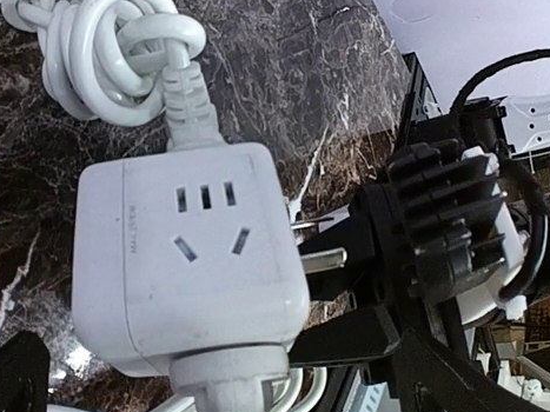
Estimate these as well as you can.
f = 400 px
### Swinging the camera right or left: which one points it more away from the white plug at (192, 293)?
right

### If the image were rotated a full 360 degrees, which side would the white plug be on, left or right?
left

